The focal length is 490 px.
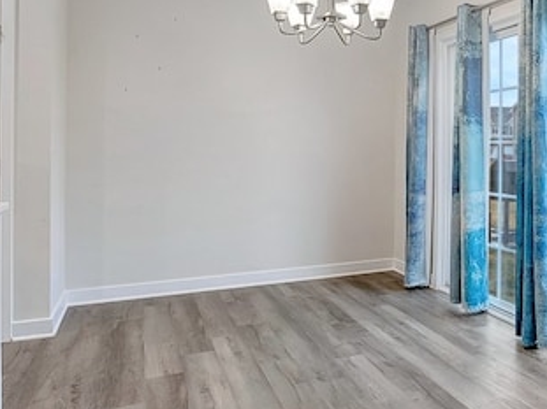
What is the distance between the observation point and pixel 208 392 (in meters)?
2.77

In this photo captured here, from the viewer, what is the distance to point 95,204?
14.1 feet

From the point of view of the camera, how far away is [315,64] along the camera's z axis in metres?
4.58

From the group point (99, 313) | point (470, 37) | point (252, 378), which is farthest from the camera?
point (99, 313)

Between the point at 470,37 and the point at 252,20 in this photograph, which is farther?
the point at 252,20

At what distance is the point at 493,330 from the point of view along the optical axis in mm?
3297

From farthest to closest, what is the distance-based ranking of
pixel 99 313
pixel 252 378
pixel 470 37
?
1. pixel 99 313
2. pixel 470 37
3. pixel 252 378

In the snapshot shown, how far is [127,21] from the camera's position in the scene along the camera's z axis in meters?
4.16

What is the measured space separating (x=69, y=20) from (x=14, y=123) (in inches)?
41.5

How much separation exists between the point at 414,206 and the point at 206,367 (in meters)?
2.22

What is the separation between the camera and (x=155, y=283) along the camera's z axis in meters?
4.49

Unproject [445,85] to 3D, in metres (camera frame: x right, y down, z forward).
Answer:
(1.57, -1.08, 4.14)

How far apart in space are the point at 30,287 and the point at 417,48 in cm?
345

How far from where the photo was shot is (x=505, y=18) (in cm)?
321

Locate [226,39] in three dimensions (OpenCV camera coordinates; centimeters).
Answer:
(-39, -148, 435)

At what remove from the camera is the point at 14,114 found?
3550 millimetres

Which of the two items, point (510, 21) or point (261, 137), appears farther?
point (261, 137)

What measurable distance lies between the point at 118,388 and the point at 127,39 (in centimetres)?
267

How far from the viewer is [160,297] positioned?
4.45 m

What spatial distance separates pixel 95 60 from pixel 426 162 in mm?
2881

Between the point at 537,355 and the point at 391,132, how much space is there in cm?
263

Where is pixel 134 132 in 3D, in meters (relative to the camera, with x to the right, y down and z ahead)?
(-1.10, -0.62, 4.30)

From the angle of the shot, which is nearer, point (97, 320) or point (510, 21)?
point (510, 21)
